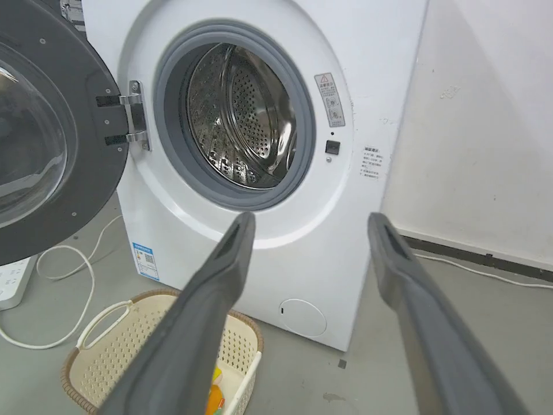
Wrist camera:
**How far away does the spot at pixel (55,234) sit from the point where this was shot, in mm? Tell me briefly.**
Around 571 mm.

**Determine whether the spot at pixel (81,235) is positioned at a distance of less than 500 mm from the camera. Return a boolean.**
false

**Which lies at the greater depth: the washing machine at (340,45) or the spot at pixel (98,286)? Tell me briefly.**
The farther one is the spot at pixel (98,286).

**What depth would a depth sensor at the camera report for the spot at pixel (401,71), in mm? Tell me briefly.**
Somewhere near 353 mm.

